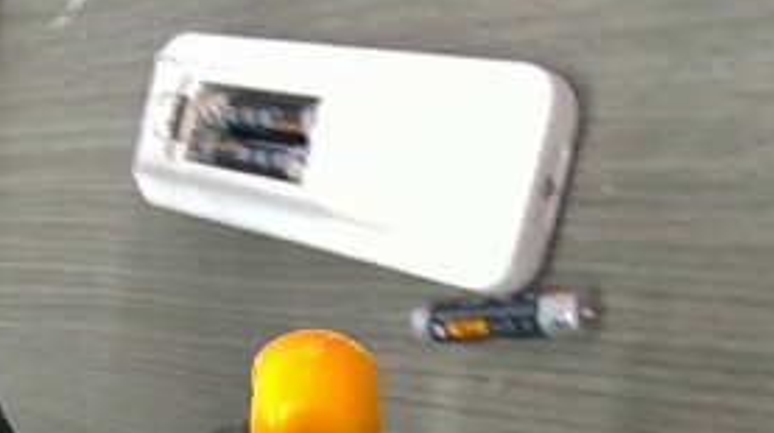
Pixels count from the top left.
With the camera unmoved, the horizontal direction the battery must move in to be centred is left.
Since the white remote won't move, the battery must go to the left in the image to meet it.
The white remote is the target; the vertical direction the battery needs to travel in the image is up.
